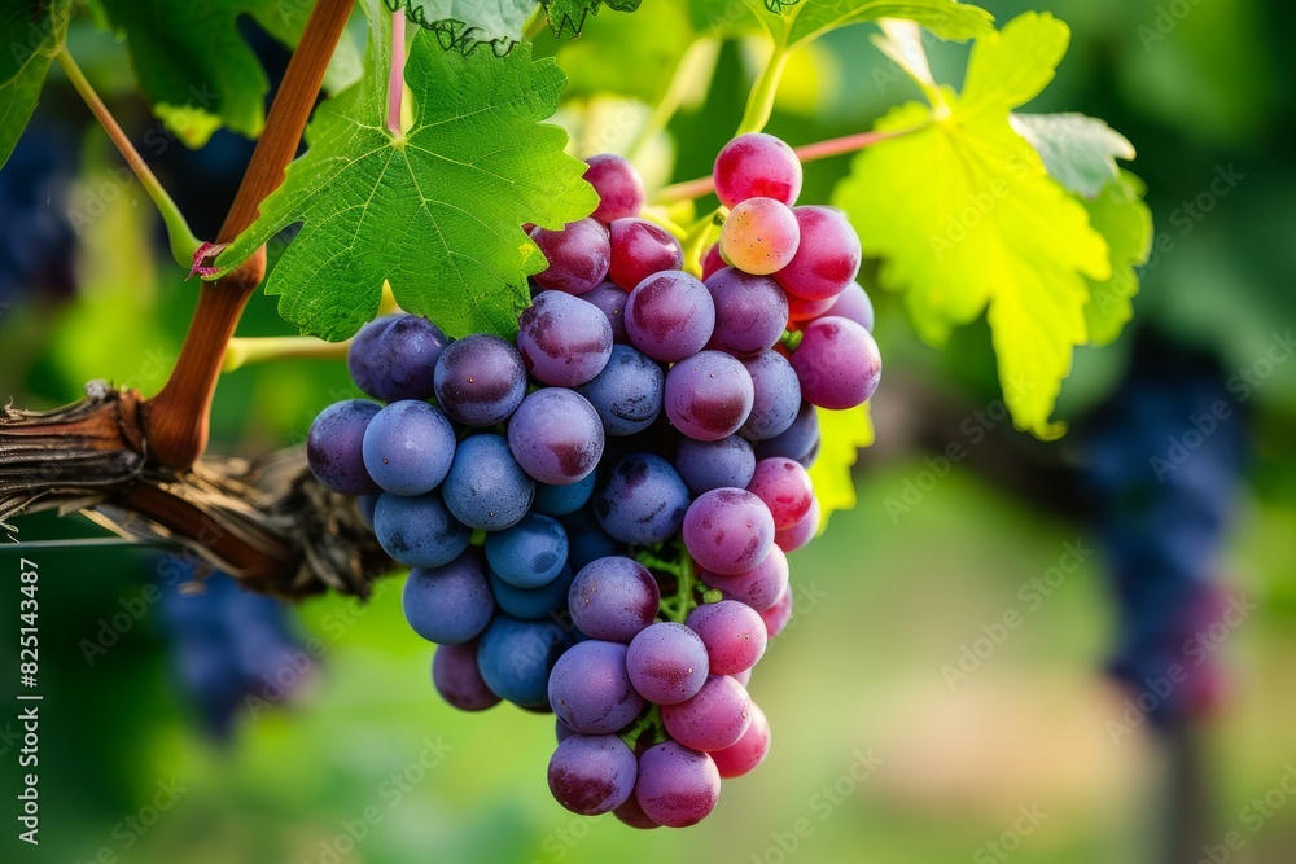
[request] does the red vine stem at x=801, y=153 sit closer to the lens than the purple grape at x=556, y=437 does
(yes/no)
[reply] No.
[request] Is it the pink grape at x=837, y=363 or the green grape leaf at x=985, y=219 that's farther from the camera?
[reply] green grape leaf
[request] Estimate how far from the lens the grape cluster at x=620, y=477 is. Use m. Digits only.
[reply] 0.321
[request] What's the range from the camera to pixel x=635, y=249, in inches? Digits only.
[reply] 12.7
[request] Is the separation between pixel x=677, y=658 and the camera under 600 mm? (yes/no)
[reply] Yes.
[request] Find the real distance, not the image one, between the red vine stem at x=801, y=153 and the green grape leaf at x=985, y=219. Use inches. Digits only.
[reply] 2.2
